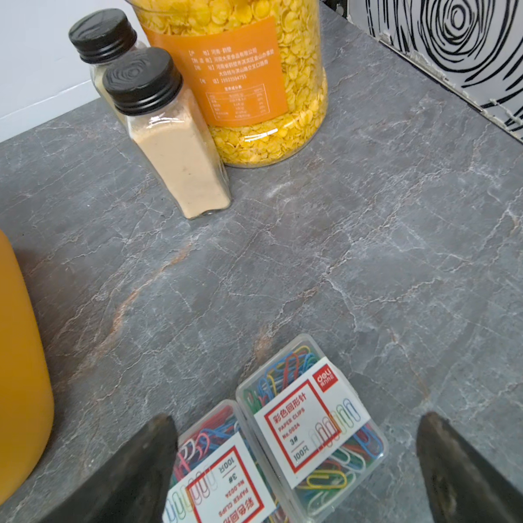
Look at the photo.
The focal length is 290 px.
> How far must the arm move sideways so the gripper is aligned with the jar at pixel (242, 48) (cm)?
3.6 centimetres left
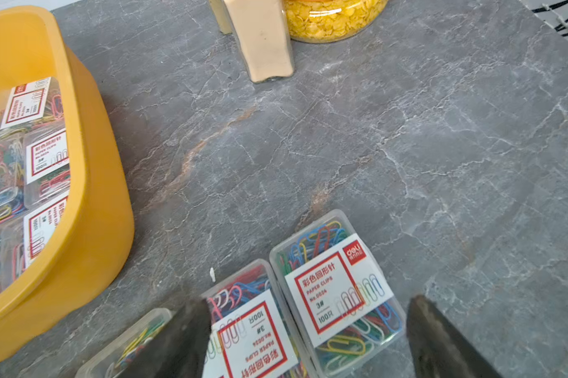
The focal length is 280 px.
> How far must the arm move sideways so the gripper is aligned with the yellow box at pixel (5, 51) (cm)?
26.7 centimetres left
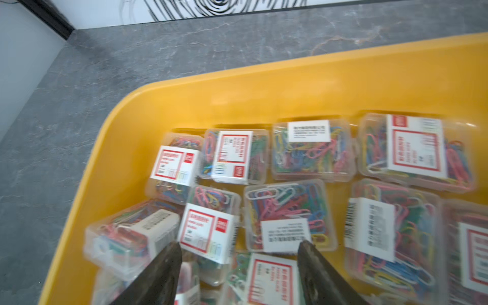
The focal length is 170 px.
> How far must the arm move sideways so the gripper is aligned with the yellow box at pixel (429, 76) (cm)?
13.5 centimetres right
